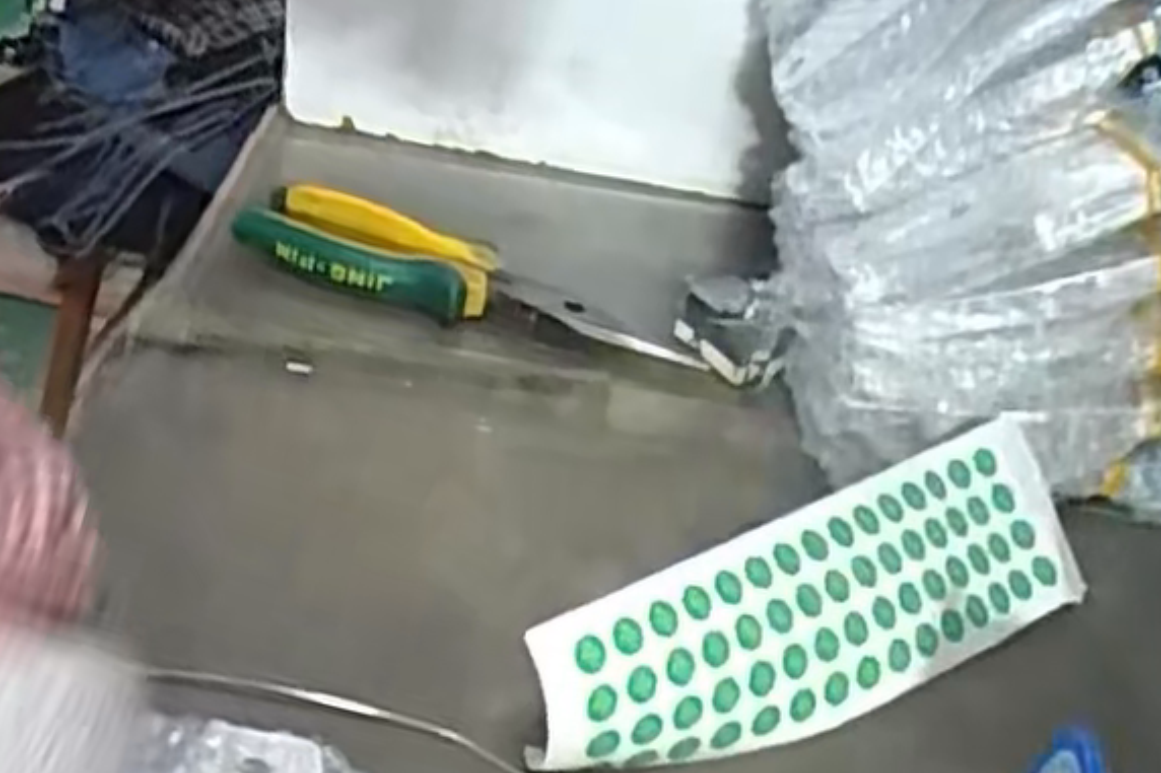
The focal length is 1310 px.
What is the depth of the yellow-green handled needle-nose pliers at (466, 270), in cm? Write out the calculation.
Edge pixels: (265, 206), (709, 370)
Actual span across the line of sight ~ 19.6 cm
Apparent span = sqrt((709 - 265)**2 + (370 - 206)**2) = 473 px
Distance from the camera = focal length * actual span / apparent span = 1310 * 19.6 / 473 = 54.3 cm
